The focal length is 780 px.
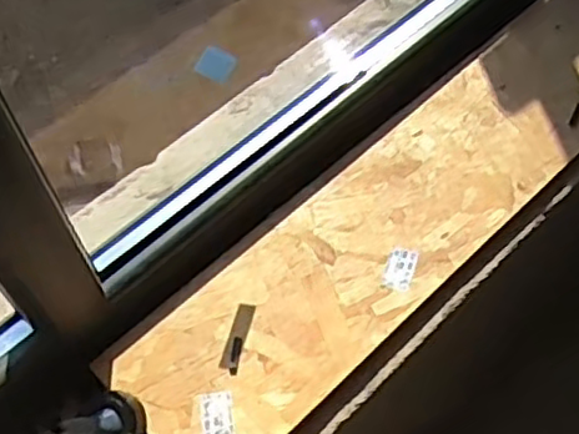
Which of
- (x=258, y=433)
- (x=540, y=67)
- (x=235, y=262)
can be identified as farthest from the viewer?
(x=540, y=67)

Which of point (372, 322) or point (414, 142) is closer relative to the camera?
point (372, 322)

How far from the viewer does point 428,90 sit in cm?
94.2

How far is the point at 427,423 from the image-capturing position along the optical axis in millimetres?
1589

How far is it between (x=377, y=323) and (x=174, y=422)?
0.710 feet

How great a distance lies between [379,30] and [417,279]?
34.6 cm

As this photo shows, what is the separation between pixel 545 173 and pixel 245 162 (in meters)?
0.334

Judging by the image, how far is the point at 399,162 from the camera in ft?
2.875

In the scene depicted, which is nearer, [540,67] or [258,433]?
[258,433]

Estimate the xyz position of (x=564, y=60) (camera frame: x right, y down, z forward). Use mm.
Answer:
(339, -193, 951)

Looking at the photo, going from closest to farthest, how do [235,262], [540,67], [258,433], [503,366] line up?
[258,433] → [235,262] → [540,67] → [503,366]

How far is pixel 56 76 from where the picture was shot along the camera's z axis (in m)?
2.317

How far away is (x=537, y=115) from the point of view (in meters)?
0.905

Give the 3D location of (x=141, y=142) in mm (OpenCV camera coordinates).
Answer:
(-386, -194, 2059)

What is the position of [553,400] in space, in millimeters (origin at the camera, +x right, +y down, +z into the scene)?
(521, 363, 1522)

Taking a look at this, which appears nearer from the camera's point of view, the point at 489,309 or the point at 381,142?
the point at 381,142

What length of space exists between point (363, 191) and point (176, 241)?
0.214 metres

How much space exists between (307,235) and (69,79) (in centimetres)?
170.9

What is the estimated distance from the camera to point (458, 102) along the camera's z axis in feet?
3.039

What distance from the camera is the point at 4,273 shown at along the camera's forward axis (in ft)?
2.117

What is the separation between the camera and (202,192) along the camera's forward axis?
2.710 ft

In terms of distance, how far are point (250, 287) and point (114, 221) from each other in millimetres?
180

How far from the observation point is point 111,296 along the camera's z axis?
2.516 ft
